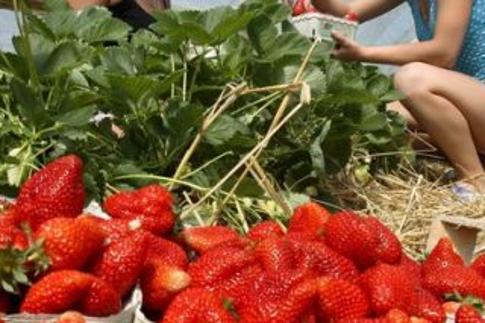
Q: how long is the strawberry at (71, 294)
Report lengths in centimeters.
A: 6 cm
Q: How far away from the viewer does the strawberry at (71, 294) sit in centimeters?
A: 60 cm
